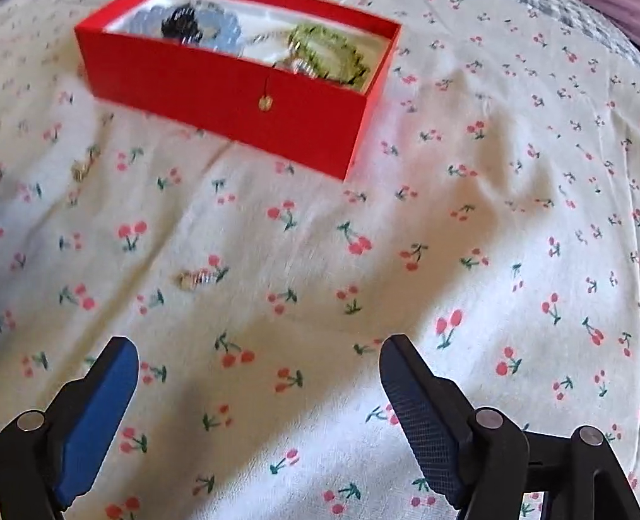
What depth would a depth sensor at the camera report for the point at (543,233), in cm?

17.9

So how far away from us is the point at (113,158) in this picture, in cm?

18.7

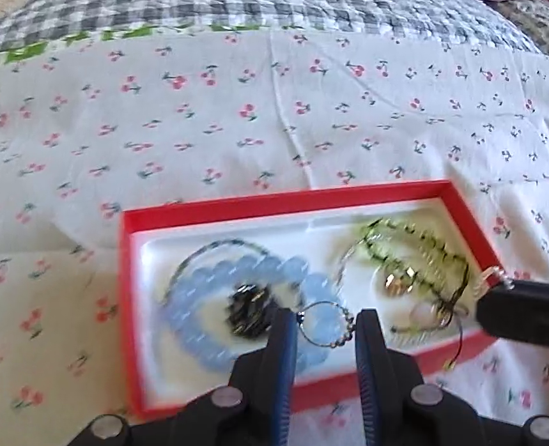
What depth would a depth sensor at the camera report for the point at (422,213), in cm?

20.9

So how far away from us is the point at (211,445) in this picture, in cm?

6.5

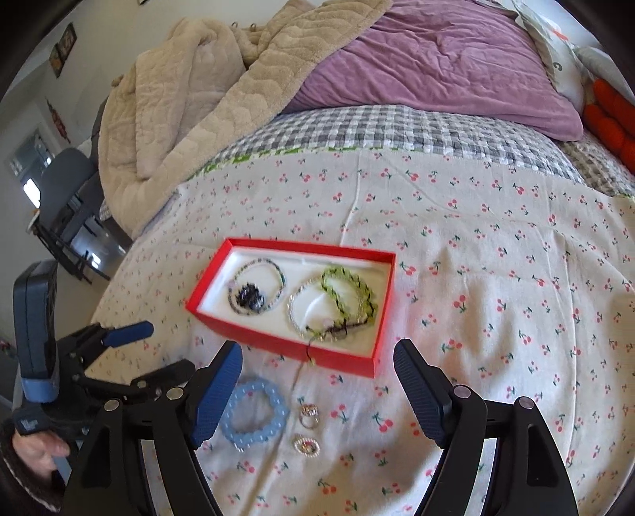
What depth would a depth sensor at the camera report for the point at (114,250), in cm?

188.4

So how far away from us is the point at (491,195) in this picture, in cm?

25.1

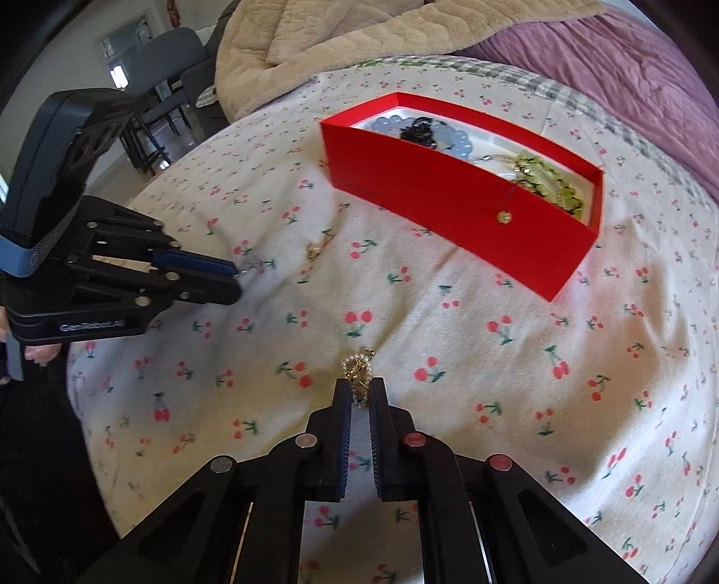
What depth would a depth sensor at the camera report for the point at (528,200), in cm?

10.0

So how far away from us is the point at (306,292) in this picture, in cm?

15.4

